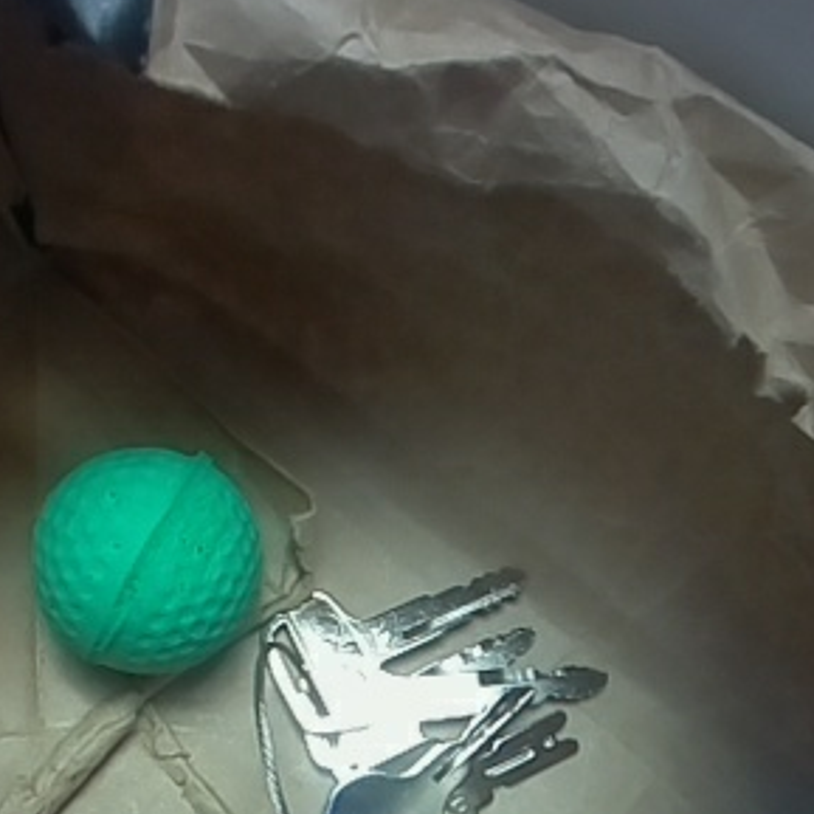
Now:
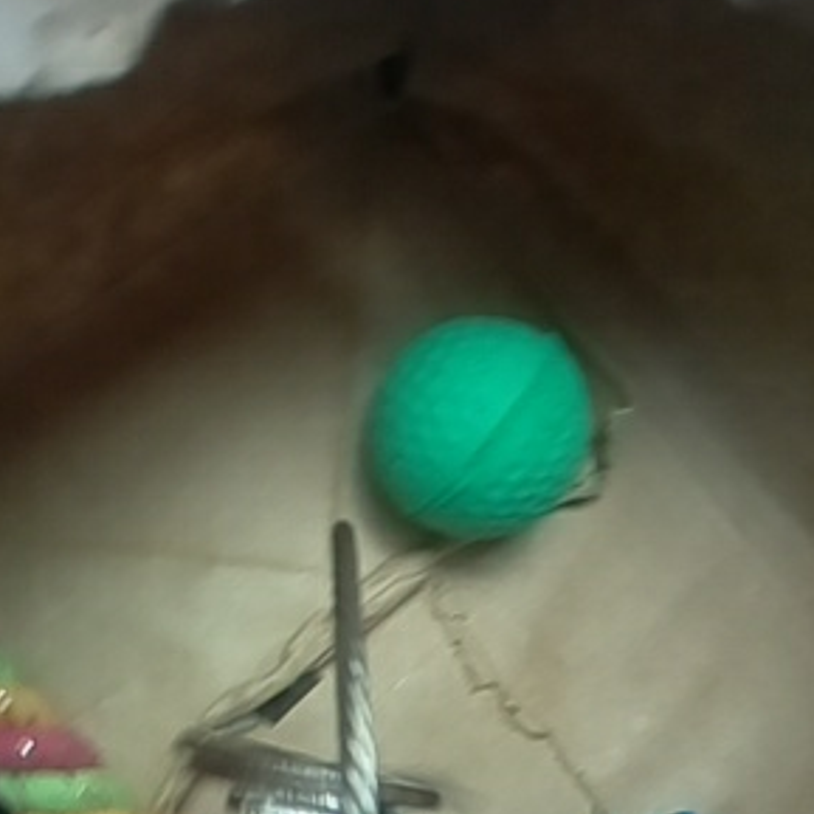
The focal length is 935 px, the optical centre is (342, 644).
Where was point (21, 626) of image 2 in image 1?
out of view
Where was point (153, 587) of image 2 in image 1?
out of view
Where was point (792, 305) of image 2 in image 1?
[457, 383]
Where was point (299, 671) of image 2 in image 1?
out of view
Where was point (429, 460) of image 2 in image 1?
[80, 604]
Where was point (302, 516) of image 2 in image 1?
out of view
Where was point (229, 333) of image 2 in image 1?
out of view
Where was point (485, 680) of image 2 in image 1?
out of view
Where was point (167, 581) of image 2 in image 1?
out of view
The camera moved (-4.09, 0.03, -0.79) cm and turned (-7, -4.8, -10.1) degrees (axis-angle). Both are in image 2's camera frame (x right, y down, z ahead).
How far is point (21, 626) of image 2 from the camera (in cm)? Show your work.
In image 1: out of view, so can't triangulate
Depth ~ 18.0 cm
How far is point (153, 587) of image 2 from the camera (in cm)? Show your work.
In image 1: out of view, so can't triangulate
Depth ~ 18.4 cm
